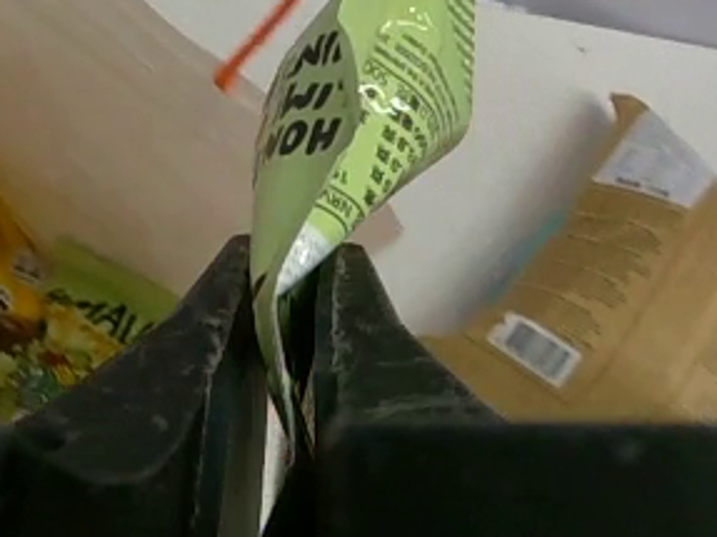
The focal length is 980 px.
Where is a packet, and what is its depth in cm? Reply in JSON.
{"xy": [368, 101], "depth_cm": 12.9}
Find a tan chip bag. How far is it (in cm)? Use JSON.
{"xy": [640, 318], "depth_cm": 50.7}
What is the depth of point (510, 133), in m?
0.646
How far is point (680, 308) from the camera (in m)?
0.507
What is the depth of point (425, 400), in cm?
8.6
